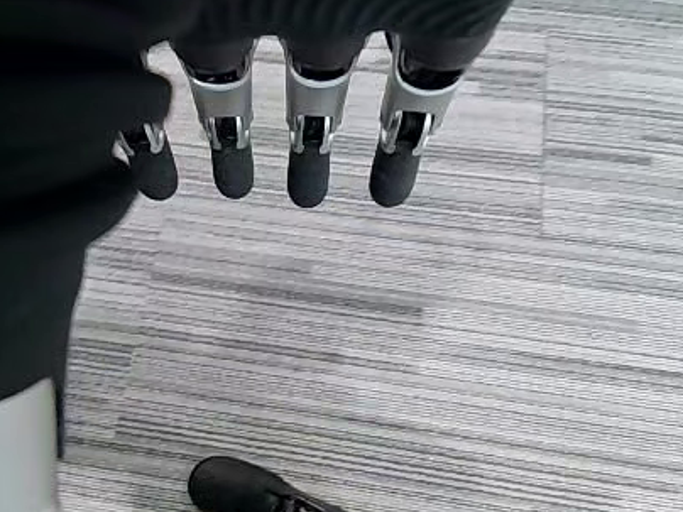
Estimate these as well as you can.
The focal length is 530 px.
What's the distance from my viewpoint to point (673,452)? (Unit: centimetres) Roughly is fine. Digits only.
59
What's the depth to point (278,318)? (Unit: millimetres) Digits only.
596
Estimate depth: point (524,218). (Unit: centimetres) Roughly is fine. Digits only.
67
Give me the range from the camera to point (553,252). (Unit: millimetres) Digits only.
657
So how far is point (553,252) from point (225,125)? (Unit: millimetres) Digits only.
569
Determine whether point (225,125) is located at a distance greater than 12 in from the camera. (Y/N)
N.
